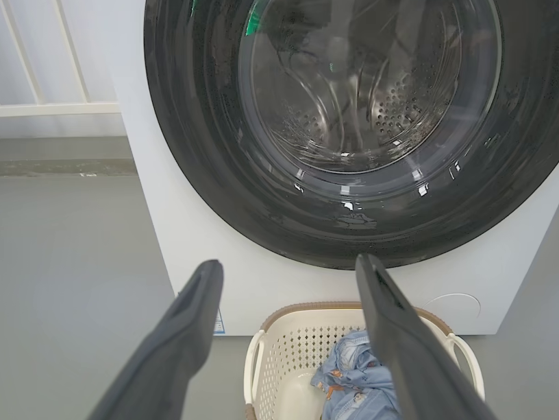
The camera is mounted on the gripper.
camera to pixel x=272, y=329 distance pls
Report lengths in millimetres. I'd estimate 509 millimetres.
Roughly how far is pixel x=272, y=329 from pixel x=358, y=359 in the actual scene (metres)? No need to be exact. About 0.13 metres apart.
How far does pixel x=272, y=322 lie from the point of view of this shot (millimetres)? Close to 509 millimetres.
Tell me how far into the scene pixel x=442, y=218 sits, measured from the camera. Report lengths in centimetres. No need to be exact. I'd estimate 43 centimetres.
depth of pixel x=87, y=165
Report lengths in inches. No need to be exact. 48 inches.
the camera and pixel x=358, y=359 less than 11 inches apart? no
